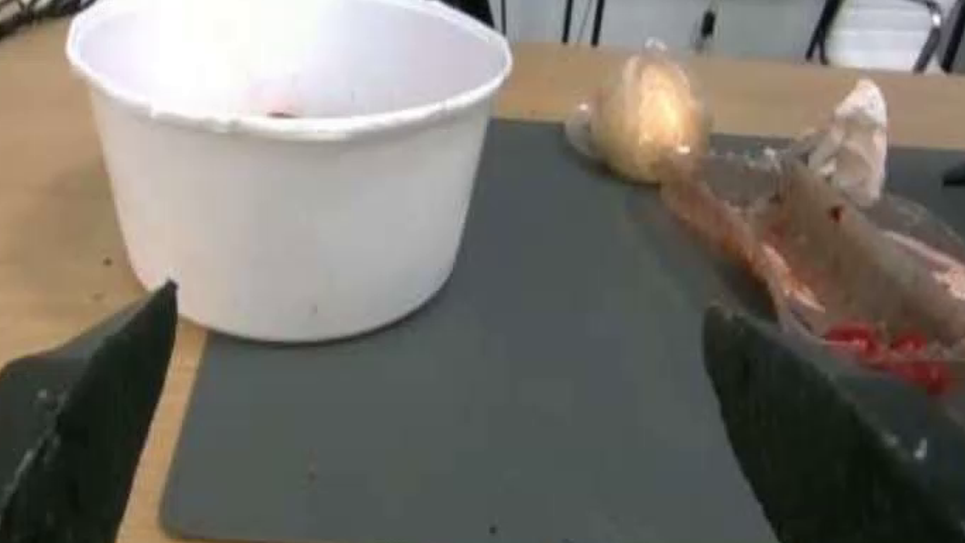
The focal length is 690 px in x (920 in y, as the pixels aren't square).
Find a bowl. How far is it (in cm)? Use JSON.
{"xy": [287, 141], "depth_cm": 27.8}
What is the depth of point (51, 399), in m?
0.092
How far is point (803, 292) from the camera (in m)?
0.380
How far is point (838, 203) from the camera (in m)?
0.404
